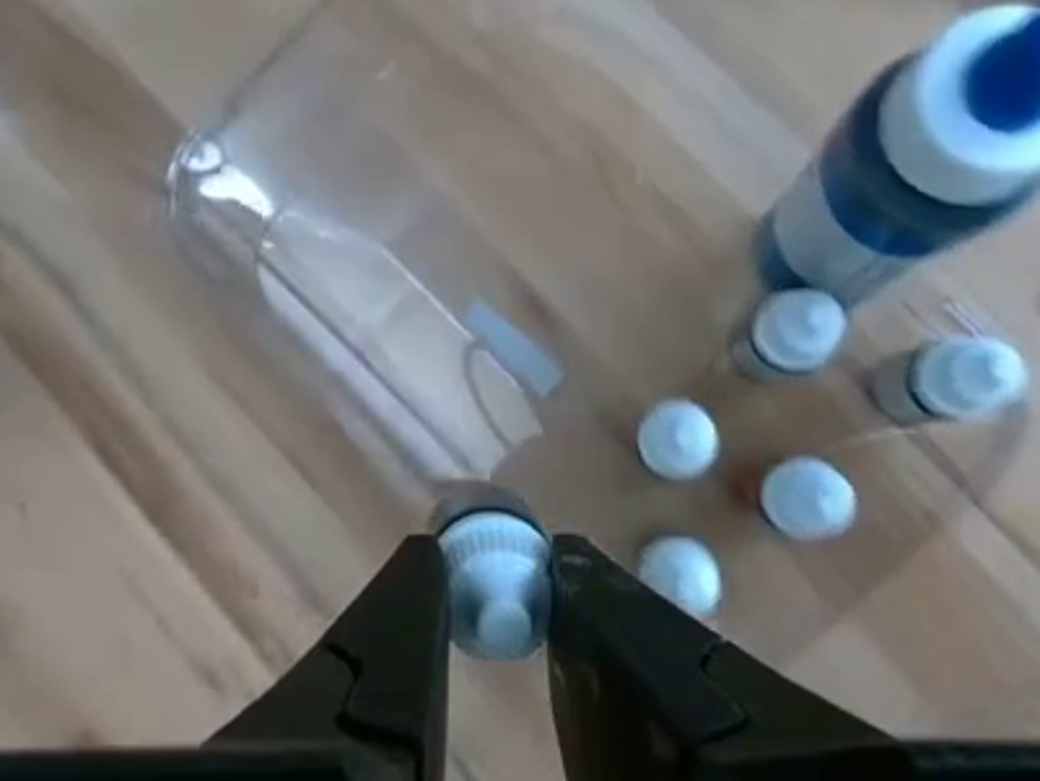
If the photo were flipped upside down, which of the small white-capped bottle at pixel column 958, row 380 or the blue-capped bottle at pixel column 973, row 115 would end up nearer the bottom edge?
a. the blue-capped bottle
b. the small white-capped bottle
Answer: a
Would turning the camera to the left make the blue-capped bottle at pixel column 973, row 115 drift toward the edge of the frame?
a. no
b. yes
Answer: b
